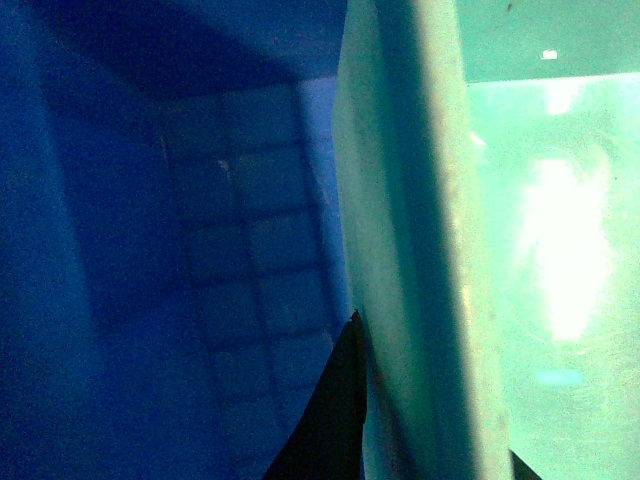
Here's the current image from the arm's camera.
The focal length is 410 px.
(1) Need the farther of the spot at pixel (519, 104) and the spot at pixel (298, 96) from the camera.
Solution: The spot at pixel (298, 96)
(2) Which is at less depth: the spot at pixel (186, 183) or the spot at pixel (605, 132)?
Solution: The spot at pixel (605, 132)
(3) The spot at pixel (501, 95) closer than the spot at pixel (213, 391)?
Solution: Yes
